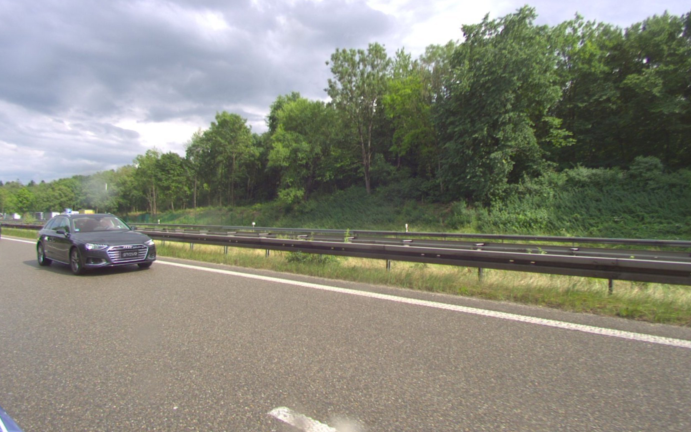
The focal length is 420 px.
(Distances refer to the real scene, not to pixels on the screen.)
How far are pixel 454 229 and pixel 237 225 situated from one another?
28171mm

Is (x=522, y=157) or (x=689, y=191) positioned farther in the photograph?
(x=522, y=157)

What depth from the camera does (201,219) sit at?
5921cm

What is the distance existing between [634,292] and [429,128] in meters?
32.9

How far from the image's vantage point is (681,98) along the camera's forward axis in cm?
3271

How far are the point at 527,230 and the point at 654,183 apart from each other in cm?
833

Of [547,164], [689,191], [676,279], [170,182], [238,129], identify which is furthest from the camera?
[170,182]

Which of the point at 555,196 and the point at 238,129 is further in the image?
the point at 238,129

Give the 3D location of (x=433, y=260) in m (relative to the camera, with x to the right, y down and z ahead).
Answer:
(1.65, 0.82, 7.96)

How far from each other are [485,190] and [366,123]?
62.8ft

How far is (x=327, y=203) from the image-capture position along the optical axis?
1825 inches

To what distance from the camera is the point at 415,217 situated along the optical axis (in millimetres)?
36752

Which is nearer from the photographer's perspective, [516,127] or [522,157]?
[516,127]

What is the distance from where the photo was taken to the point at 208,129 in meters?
77.5

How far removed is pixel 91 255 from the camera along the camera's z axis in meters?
10.2

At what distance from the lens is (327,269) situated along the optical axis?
9295 mm

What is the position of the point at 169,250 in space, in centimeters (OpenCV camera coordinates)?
(-598, 113, 1386)

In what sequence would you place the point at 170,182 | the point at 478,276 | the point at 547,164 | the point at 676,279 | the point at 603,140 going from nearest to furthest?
the point at 676,279, the point at 478,276, the point at 547,164, the point at 603,140, the point at 170,182

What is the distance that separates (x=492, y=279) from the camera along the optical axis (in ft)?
24.2

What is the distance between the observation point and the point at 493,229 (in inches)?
1235

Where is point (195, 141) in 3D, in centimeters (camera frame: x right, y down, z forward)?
(-2861, -1383, 7759)

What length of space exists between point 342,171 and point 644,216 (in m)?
30.2

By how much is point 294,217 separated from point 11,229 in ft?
83.3
